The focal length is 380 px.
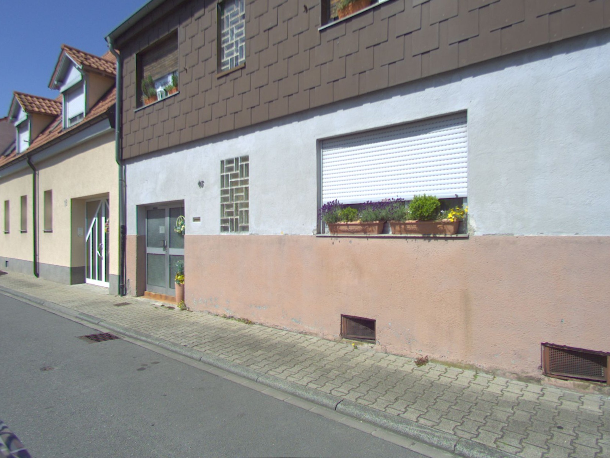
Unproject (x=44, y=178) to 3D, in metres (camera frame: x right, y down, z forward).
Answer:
(-8.69, -1.65, 12.29)

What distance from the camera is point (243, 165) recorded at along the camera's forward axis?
252 inches

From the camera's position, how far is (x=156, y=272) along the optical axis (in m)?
8.87

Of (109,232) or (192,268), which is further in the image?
(109,232)

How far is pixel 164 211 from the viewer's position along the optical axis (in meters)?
8.09

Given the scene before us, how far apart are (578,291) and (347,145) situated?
295 centimetres

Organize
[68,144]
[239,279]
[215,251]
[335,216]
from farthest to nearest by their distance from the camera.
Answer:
[68,144] → [215,251] → [239,279] → [335,216]

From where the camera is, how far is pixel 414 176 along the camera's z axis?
15.0 feet

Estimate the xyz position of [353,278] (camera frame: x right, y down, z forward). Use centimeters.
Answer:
(62, 62, 488)

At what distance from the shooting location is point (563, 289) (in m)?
3.53

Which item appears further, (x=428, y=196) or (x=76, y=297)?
(x=76, y=297)

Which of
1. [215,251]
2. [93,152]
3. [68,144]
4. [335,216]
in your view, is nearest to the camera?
[335,216]

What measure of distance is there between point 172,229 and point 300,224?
3738 mm

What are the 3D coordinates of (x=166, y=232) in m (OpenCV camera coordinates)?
(-2.98, 0.07, 8.03)

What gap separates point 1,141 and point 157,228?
14.8 metres

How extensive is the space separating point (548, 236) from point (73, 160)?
11462 mm

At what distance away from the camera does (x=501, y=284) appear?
12.6ft

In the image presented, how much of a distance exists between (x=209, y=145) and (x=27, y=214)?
1081cm

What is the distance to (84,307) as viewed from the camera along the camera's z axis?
10.1 meters

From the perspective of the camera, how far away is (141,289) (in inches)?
339

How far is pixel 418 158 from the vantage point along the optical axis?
4515 millimetres

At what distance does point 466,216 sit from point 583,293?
1198 millimetres
